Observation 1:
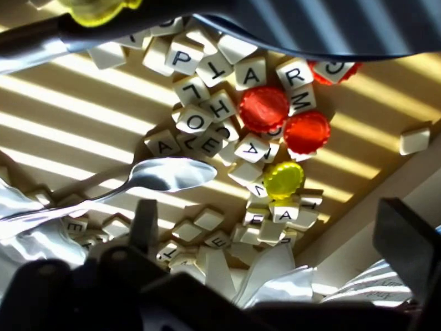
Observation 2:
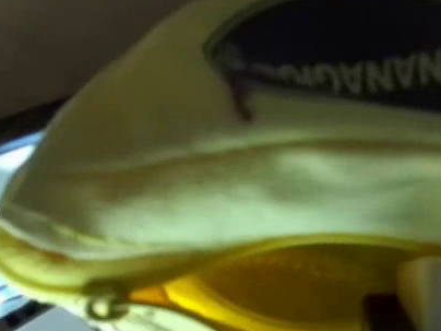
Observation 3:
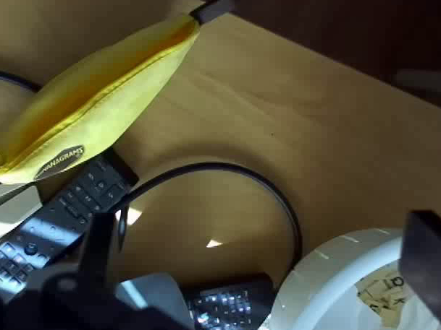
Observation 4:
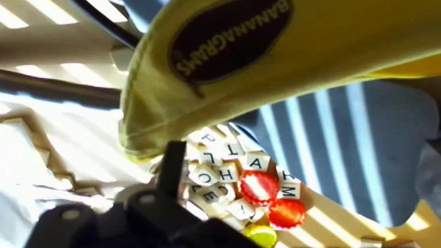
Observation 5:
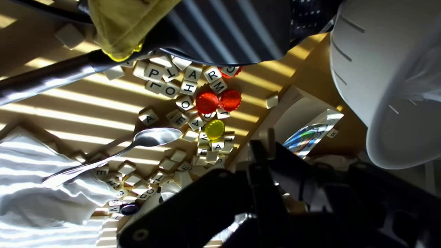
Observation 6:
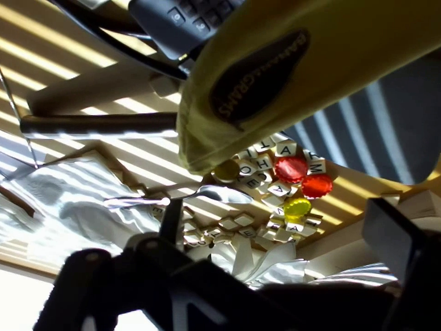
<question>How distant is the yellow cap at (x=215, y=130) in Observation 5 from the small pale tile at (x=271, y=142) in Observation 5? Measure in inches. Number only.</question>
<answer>8.4</answer>
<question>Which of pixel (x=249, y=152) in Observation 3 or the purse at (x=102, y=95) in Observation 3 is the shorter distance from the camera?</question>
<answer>purse at (x=102, y=95) in Observation 3</answer>
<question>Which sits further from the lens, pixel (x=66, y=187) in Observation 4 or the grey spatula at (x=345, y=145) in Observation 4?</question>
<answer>pixel (x=66, y=187) in Observation 4</answer>
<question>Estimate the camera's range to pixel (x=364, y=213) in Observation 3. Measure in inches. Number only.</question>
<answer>22.2</answer>
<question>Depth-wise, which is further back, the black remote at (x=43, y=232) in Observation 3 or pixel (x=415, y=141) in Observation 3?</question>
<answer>pixel (x=415, y=141) in Observation 3</answer>
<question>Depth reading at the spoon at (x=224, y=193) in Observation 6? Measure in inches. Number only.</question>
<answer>14.4</answer>
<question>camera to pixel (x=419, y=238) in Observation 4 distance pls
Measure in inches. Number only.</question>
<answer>14.3</answer>
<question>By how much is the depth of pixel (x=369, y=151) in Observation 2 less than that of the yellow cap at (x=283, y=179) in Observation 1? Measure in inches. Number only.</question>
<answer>7.0</answer>
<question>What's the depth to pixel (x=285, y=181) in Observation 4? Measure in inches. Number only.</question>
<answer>13.5</answer>
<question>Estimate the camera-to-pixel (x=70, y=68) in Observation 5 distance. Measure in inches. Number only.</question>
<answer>8.7</answer>
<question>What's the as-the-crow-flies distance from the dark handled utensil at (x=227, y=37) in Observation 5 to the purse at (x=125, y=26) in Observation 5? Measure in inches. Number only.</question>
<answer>4.6</answer>
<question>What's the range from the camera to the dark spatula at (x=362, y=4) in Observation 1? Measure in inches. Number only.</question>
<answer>7.1</answer>
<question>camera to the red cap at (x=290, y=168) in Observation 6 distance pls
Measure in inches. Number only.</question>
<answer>13.0</answer>
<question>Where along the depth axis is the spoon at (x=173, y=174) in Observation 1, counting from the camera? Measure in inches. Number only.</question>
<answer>11.1</answer>
